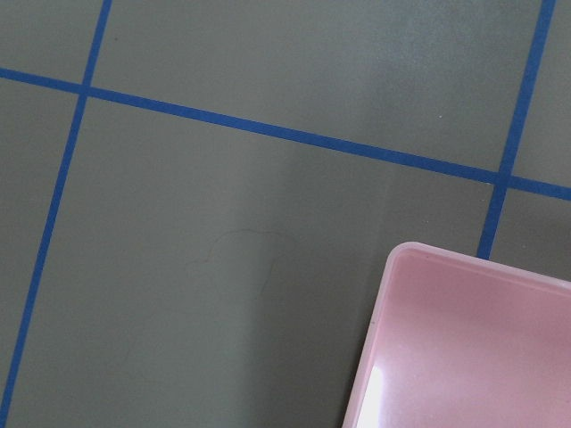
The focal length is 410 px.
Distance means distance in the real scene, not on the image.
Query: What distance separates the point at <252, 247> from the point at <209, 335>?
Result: 0.092 meters
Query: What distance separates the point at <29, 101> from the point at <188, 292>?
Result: 0.265 meters
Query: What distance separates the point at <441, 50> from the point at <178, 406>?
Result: 0.396 meters
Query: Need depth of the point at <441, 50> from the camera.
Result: 0.350 meters
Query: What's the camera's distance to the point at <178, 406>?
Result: 0.386 meters
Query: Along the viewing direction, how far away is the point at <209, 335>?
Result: 0.382 meters
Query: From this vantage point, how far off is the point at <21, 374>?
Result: 0.421 meters
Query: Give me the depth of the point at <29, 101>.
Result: 0.431 meters
